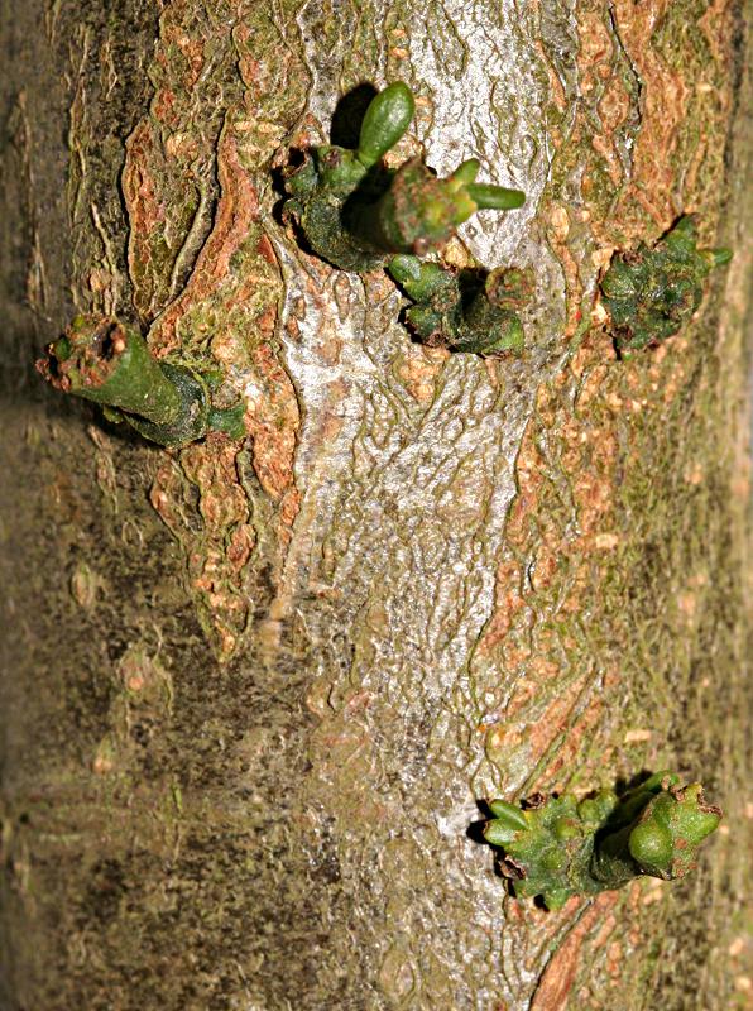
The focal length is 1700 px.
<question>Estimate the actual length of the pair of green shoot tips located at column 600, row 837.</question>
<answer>roughly 2.0 cm</answer>
